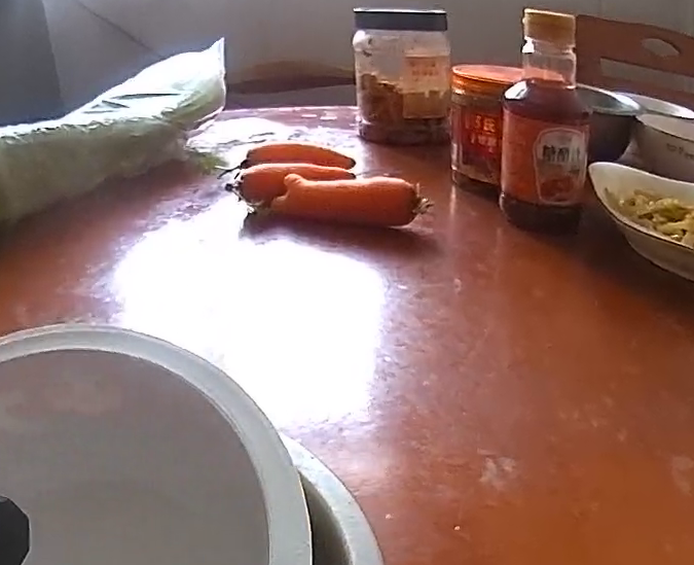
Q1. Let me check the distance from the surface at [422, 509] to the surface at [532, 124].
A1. ~291 mm

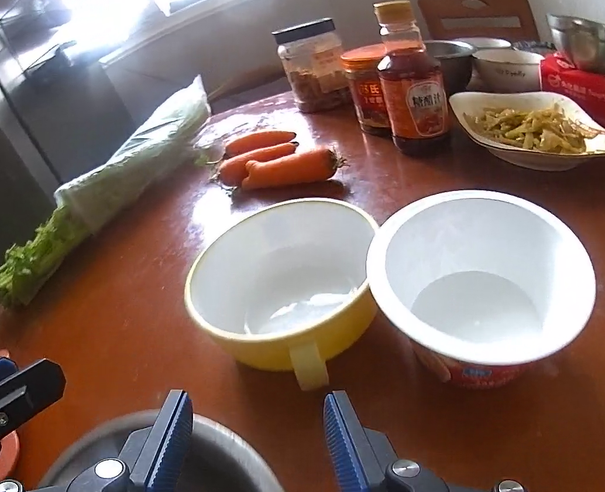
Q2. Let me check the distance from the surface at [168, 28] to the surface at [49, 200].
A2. ~801 mm

